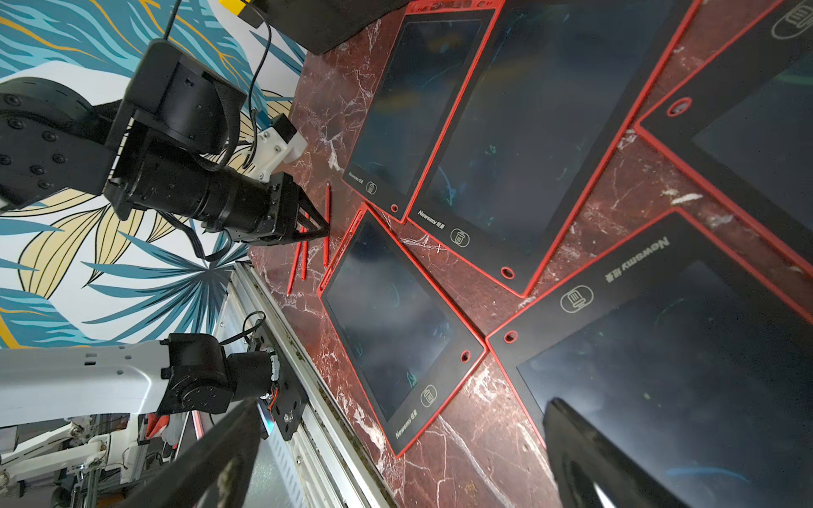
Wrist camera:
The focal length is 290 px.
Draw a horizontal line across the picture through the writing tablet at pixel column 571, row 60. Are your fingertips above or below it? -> below
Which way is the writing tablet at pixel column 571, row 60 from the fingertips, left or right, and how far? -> right by 12.6 cm
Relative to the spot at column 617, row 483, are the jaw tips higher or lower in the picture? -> higher
